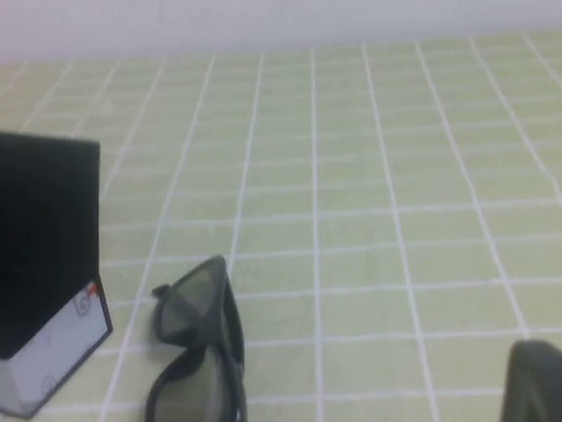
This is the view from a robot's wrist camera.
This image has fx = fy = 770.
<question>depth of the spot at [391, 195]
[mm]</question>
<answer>518mm</answer>
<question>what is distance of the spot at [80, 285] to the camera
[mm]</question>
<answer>378mm</answer>
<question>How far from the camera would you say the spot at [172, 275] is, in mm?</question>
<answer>447mm</answer>
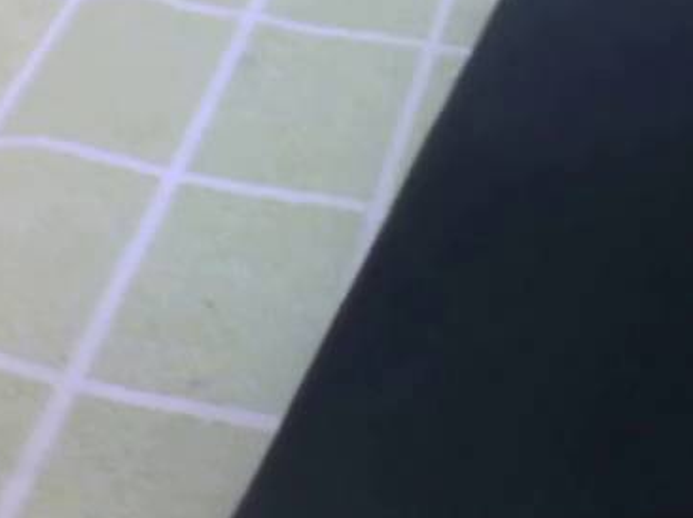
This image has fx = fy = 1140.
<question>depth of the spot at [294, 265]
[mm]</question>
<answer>201mm</answer>
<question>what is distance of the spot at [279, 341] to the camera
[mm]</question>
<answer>191mm</answer>
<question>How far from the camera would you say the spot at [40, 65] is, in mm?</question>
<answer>236mm</answer>
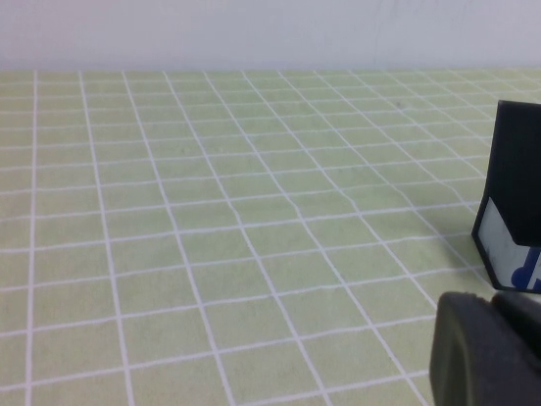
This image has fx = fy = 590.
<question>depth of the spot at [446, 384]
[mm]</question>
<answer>104mm</answer>
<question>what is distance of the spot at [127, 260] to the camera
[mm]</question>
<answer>393mm</answer>
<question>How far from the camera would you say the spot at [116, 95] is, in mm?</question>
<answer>635mm</answer>
